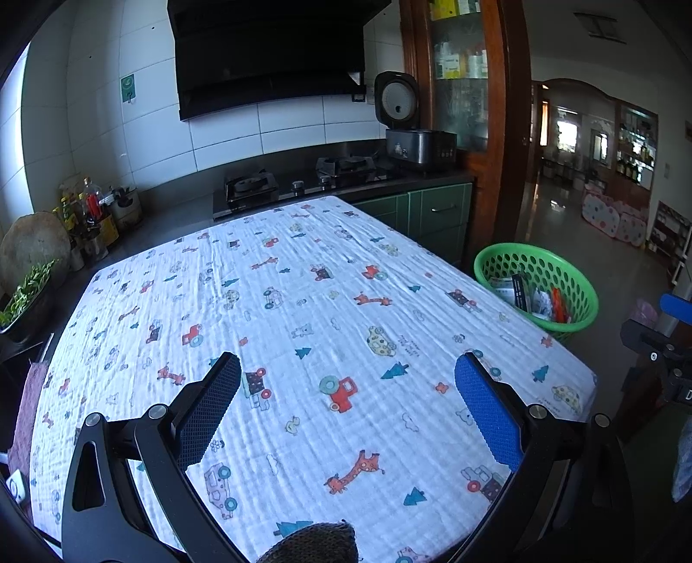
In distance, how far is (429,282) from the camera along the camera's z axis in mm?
388

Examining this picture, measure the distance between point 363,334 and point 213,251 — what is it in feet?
1.31

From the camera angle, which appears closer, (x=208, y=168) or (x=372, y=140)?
(x=208, y=168)

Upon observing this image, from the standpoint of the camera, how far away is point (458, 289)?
367mm

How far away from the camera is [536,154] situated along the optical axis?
3.79m

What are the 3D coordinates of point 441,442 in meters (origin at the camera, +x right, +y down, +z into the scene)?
(0.081, 0.142, 0.191)

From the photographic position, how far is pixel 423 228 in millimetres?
1090

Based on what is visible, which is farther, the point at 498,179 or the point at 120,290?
the point at 498,179

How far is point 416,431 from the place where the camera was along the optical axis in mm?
204

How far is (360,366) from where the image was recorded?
0.27 meters

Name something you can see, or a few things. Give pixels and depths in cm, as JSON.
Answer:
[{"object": "kitchen table", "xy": [302, 312], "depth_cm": 34.9}]

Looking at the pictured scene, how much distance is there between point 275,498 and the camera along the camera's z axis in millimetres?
156

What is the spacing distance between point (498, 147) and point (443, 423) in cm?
116.9

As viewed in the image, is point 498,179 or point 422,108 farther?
point 422,108

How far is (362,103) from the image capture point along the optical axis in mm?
1199

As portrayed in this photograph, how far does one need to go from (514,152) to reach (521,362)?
1.14 metres

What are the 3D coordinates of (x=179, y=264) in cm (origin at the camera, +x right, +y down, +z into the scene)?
(-36.4, -3.3, 49.4)

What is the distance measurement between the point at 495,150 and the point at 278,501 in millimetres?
1308
